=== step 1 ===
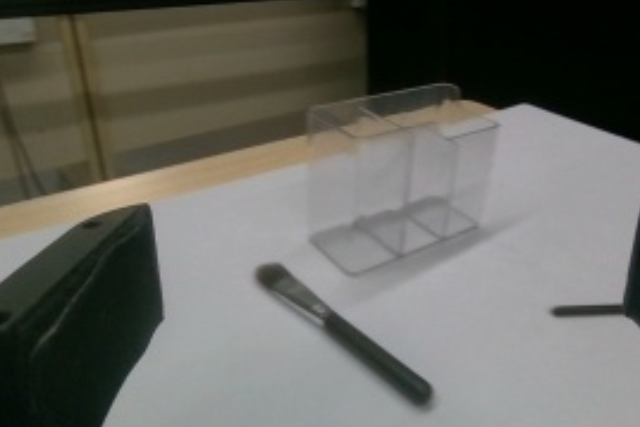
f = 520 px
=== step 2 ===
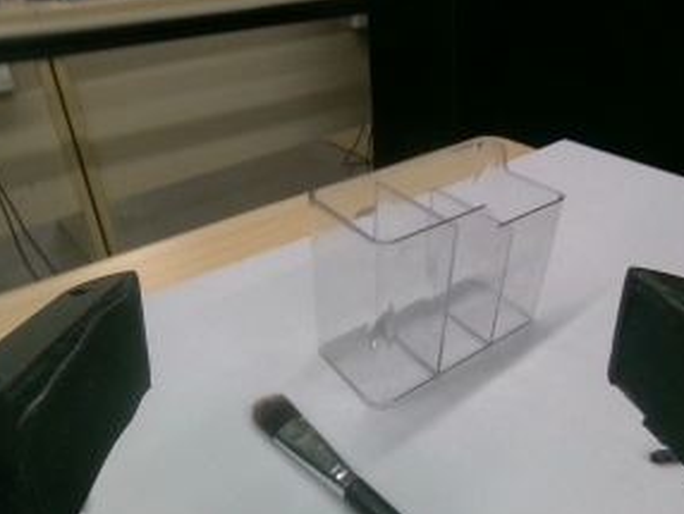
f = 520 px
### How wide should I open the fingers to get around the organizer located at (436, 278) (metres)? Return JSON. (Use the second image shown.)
{"estimate_m": 0.134}

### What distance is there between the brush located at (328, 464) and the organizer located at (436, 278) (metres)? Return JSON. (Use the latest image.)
{"estimate_m": 0.097}

